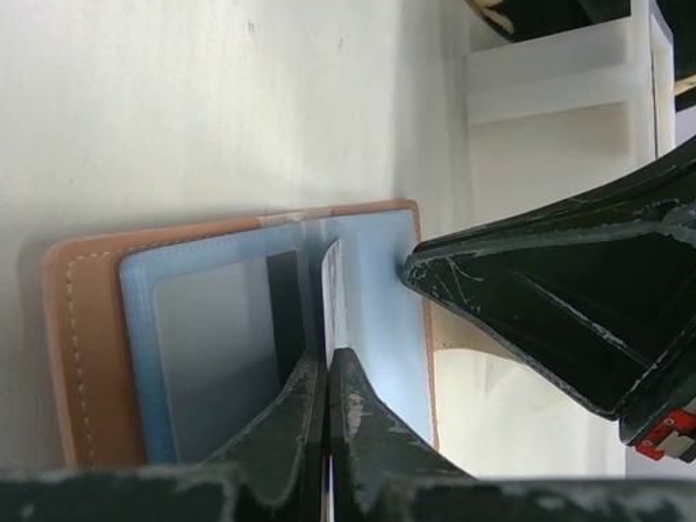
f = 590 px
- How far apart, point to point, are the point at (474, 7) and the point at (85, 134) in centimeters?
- 23 cm
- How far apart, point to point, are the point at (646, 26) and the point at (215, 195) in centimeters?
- 18 cm
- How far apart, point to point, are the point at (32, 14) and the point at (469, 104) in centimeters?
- 20 cm
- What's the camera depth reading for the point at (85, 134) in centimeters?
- 11 cm
